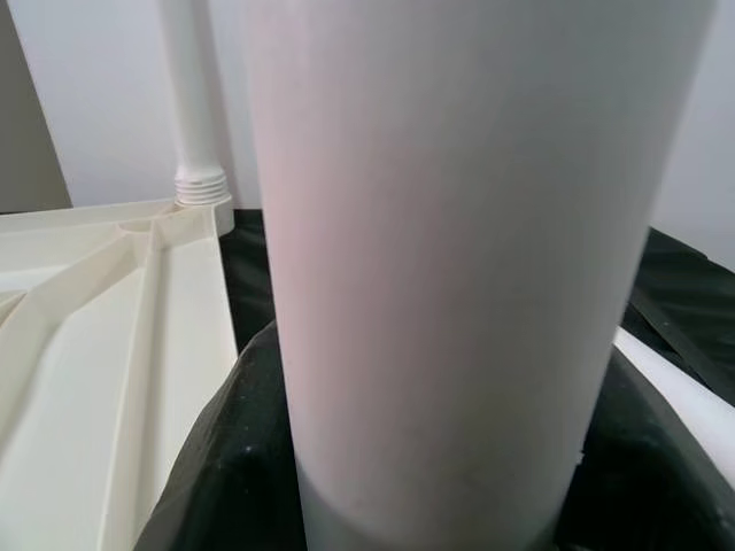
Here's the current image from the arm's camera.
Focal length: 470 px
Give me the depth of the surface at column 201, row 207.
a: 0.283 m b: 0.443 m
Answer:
b
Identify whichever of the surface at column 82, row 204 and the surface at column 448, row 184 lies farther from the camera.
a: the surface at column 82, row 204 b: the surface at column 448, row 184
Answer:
a
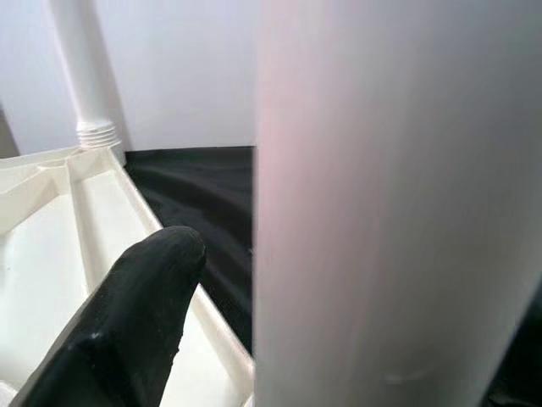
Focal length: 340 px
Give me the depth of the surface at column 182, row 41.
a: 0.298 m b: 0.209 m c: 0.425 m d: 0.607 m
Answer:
c
